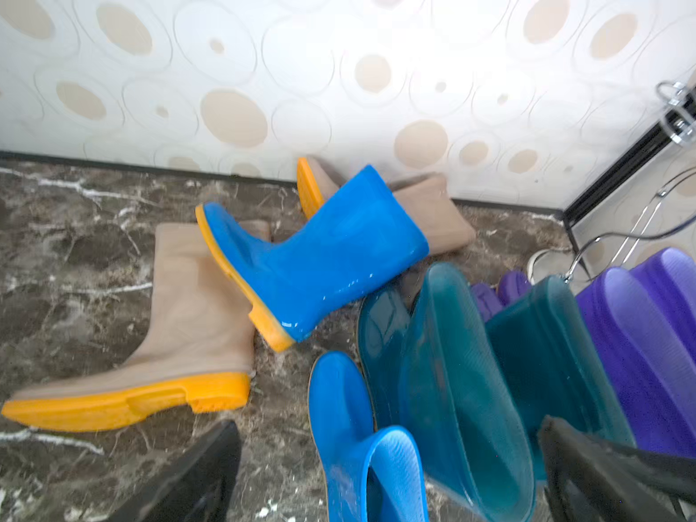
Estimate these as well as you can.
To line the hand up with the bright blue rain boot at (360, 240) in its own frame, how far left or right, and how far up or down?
You'd move 4.2 cm left and 8.6 cm down.
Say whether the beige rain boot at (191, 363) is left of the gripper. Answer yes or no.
Yes.
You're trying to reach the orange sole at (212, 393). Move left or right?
From what I can see, left.
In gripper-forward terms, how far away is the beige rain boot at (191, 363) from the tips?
21.5 cm in the pointing direction.
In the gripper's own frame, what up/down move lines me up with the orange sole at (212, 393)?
It's 19.7 cm down.
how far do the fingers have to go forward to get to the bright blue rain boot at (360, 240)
Roughly 36.7 cm.
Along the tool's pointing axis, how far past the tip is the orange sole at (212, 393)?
I'd say 19.2 cm.
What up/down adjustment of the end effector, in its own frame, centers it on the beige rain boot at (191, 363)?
You'd move 17.6 cm down.
